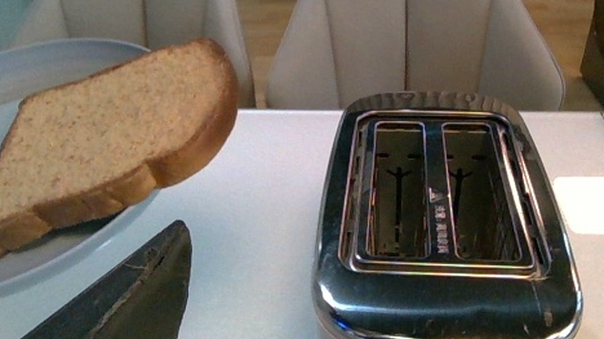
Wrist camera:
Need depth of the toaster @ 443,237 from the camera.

The camera is 30.4 centimeters from the toaster @ 443,237.

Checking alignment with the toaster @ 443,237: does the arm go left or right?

Right, I think.

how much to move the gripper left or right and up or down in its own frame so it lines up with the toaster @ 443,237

Aligning the claw with the toaster @ 443,237 in gripper coordinates takes 4.2 centimeters to the right and 13.9 centimeters down.

